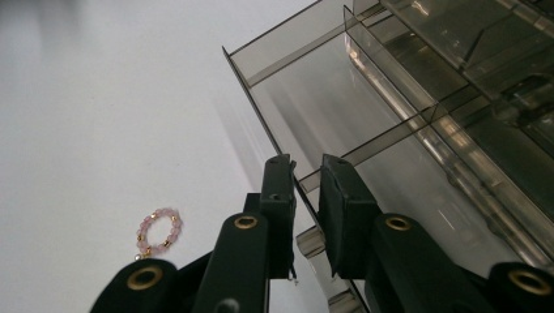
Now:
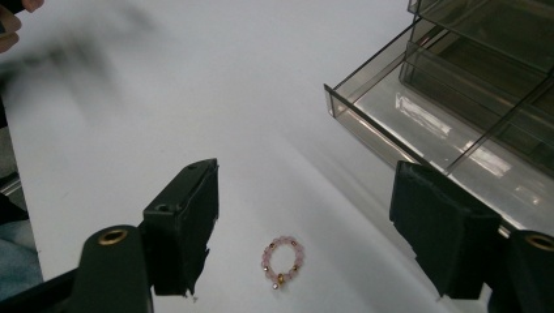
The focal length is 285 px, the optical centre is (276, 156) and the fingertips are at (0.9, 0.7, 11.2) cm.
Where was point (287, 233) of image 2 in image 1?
[172, 205]
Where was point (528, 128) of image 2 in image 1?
[440, 131]
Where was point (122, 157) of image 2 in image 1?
[59, 97]
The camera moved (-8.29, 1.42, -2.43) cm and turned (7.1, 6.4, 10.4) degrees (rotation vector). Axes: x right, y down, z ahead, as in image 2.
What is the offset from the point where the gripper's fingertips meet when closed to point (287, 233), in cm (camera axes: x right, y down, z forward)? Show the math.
Match in image 1: (172, 205)
Lens distortion: small
With the camera's turn undone = (172, 205) rotated by (-7.1, -6.4, -10.4) degrees = (145, 268)
Shift in x = 145 - 287 = -142 px
Pixels from centre = 145 - 276 = -131 px
Depth = (focal length * move right - pixels from centre * move ahead) / shift = (285 * (-8.29) - (-131) * (-2.43)) / (-142) = (-2362.65 - 318.33) / (-142) = -2680.98 / (-142) = 18.9 cm
Right of the camera = (x - centre x) * depth / focal length = (287 - 276) * 18.9 / 285 = 0.7 cm
Down from the camera = (y - centre y) * depth / focal length = (233 - 156) * 18.9 / 285 = 5.1 cm
From the fingertips = (right, down, depth) - fingertips = (0.7, 5.1, 18.9) - (0.9, 0.7, 11.2) = (-0.2, 4.4, 7.7) cm
Between the fingers? no
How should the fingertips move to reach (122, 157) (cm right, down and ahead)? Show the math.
Match in image 1: (59, 97)
Lens distortion: small
With the camera's turn undone = (59, 97) rotated by (-7.1, -6.4, -10.4) degrees = (2, 175)
Shift in x = 2 - 122 = -120 px
Pixels from centre = 2 - 276 = -274 px
Depth = (focal length * move right - pixels from centre * move ahead) / shift = (285 * (-8.29) - (-274) * (-2.43)) / (-120) = (-2362.65 - 665.82) / (-120) = -3028.47 / (-120) = 25.2 cm
Right of the camera ~ -13.8 cm
Down from the camera ~ 0.1 cm
From the fingertips = (right, down, depth) - fingertips = (-13.8, 0.1, 25.2) - (0.9, 0.7, 11.2) = (-14.7, -0.6, 14.0) cm
Between the fingers? no
